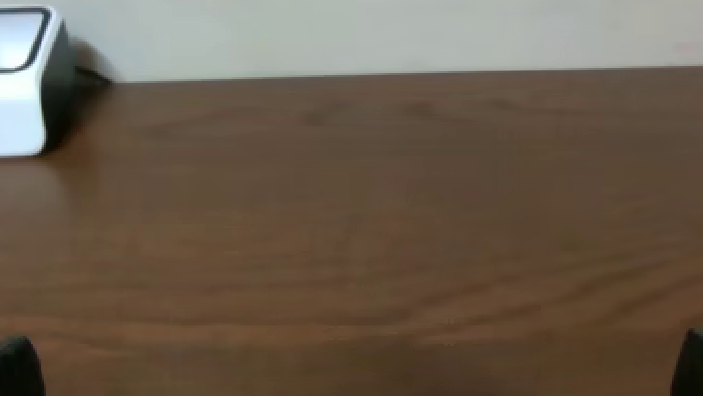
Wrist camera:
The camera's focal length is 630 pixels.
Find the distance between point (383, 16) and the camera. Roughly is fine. 0.59 m.
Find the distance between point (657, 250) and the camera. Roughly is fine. 0.38 m.
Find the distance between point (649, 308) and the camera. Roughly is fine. 0.34 m.
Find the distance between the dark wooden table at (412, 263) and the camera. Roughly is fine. 0.37 m.
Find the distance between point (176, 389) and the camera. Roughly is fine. 0.30 m.
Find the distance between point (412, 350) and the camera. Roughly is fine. 0.32 m.
